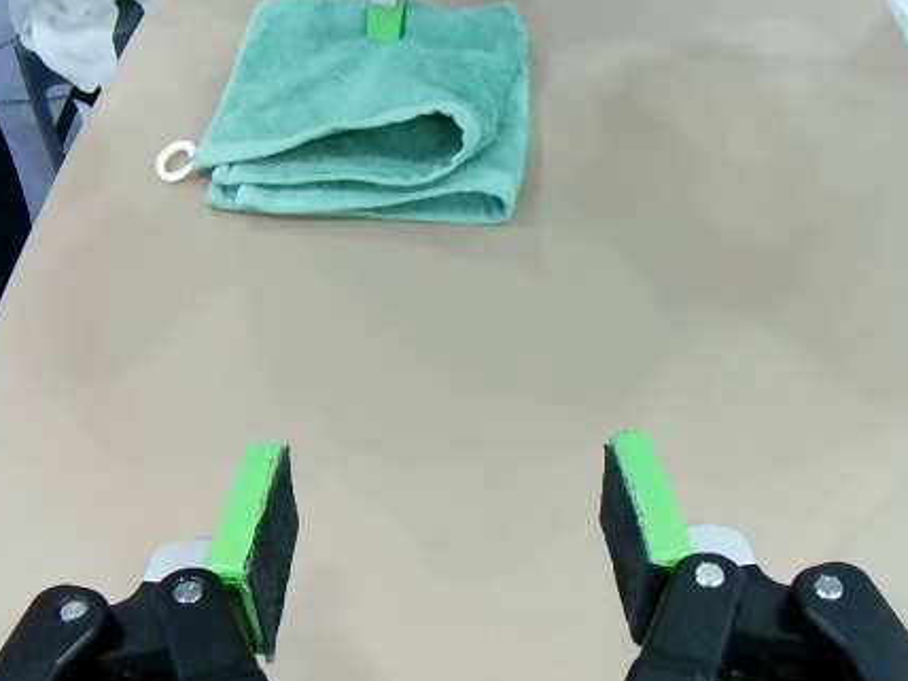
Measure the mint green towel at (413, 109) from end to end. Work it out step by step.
Physical size ≈ 19.0 cm
Edge pixels: (222, 100), (527, 115)
Apparent size = sqrt((527 - 222)^2 + (115 - 100)^2) = 305 px
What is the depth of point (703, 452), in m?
0.346
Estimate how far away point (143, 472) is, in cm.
34.3
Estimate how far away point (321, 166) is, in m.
0.435
